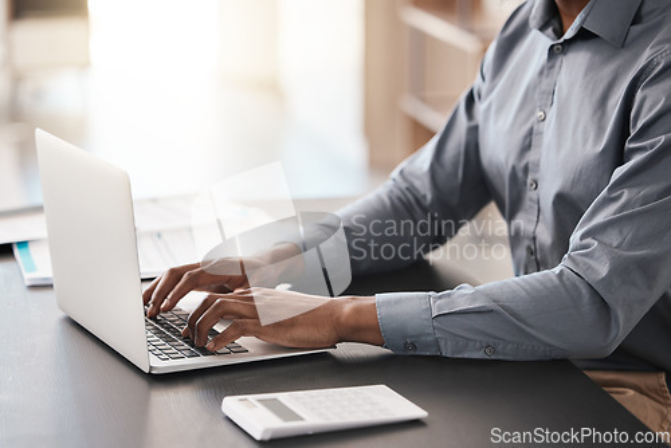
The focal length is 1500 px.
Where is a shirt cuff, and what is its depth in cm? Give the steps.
Location: (407, 322)
Opposite edges: (388, 293), (432, 354)
Apparent size = √((432 - 388)² + (354 - 293)²) = 75 px
Physical size ≈ 8.3 cm
Distance = focal length × physical size / apparent size = 1500 × 8.3 / 75 = 166.0 cm
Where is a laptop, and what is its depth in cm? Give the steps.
Location: (116, 266)
Opposite edges: (35, 132), (193, 368)
Apparent size = √((193 - 35)² + (368 - 132)²) = 284 px
Physical size ≈ 30.7 cm
Distance = focal length × physical size / apparent size = 1500 × 30.7 / 284 = 162.1 cm
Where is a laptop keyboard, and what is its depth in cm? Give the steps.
Location: (175, 341)
Opposite edges: (145, 327), (246, 352)
Apparent size = √((246 - 145)² + (352 - 327)²) = 104 px
Physical size ≈ 11.3 cm
Distance = focal length × physical size / apparent size = 1500 × 11.3 / 104 = 163.0 cm
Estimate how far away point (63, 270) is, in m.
1.725
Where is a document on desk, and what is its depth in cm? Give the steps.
Location: (148, 254)
Opposite edges: (19, 263), (195, 247)
Apparent size = √((195 - 19)² + (263 - 247)²) = 177 px
Physical size ≈ 23.3 cm
Distance = focal length × physical size / apparent size = 1500 × 23.3 / 177 = 197.5 cm
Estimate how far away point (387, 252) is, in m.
1.950
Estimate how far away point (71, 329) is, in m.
1.714
